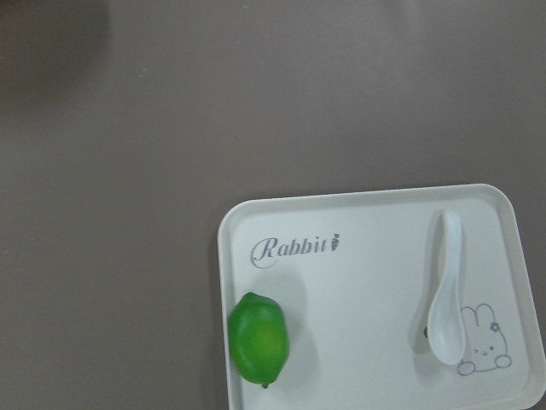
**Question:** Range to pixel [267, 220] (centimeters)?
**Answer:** 37.6 cm.

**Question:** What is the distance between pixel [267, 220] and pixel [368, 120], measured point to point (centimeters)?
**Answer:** 15.4 cm.

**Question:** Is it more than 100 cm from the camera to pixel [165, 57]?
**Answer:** Nope.

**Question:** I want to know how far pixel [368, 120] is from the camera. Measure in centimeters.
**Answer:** 41.8 cm.

